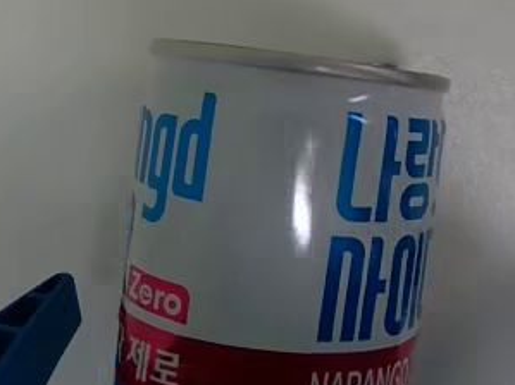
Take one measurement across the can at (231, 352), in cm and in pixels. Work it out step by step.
Actual size ≈ 4.6 cm
Opposite edges: (118, 339), (409, 374)
Apparent size = √((409 - 118)² + (374 - 339)²) = 293 px
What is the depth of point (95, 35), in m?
0.14
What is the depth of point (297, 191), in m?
0.10
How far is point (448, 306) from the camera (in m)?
0.14
